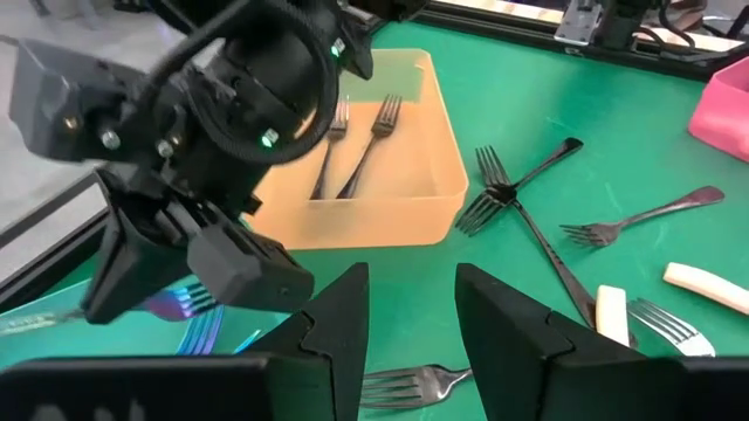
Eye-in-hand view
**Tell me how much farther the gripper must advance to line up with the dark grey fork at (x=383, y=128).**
about 35.0 cm

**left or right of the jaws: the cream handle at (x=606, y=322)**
right

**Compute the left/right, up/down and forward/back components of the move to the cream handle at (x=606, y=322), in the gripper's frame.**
15.4 cm to the right, 11.1 cm down and 13.2 cm forward

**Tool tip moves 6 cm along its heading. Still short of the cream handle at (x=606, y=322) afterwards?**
yes

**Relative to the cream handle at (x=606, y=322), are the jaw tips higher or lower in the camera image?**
higher

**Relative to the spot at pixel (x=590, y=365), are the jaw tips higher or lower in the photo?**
higher

